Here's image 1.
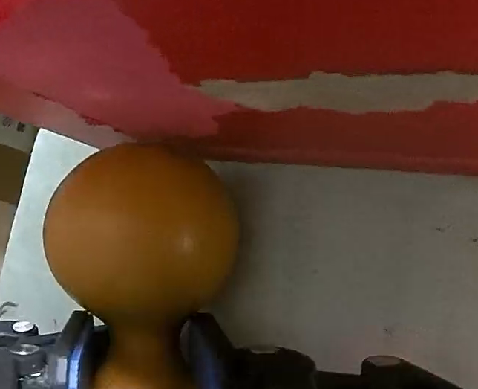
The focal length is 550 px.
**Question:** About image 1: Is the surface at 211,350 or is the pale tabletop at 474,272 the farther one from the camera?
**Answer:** pale tabletop at 474,272

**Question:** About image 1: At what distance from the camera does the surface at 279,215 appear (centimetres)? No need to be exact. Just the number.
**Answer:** 18

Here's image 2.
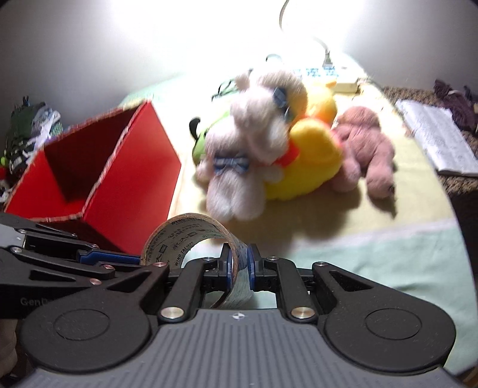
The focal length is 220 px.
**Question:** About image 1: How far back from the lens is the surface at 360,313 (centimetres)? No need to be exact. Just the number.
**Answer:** 16

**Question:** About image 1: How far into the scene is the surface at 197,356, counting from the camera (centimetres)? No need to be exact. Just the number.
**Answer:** 12

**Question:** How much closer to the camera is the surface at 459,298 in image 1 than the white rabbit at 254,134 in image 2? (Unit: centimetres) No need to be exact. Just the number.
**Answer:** 5

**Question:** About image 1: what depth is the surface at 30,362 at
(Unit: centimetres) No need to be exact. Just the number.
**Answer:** 10

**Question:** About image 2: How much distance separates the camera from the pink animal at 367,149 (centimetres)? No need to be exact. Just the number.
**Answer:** 26

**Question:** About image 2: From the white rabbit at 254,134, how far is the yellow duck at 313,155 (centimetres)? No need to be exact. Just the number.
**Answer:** 7

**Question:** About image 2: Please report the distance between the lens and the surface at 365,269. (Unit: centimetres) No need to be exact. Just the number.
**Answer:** 21

